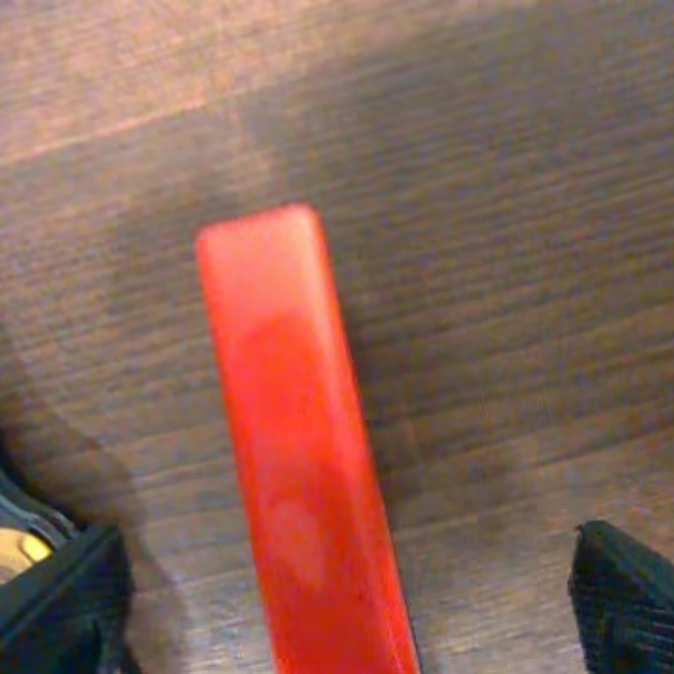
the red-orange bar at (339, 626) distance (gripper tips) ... 0.4 inches
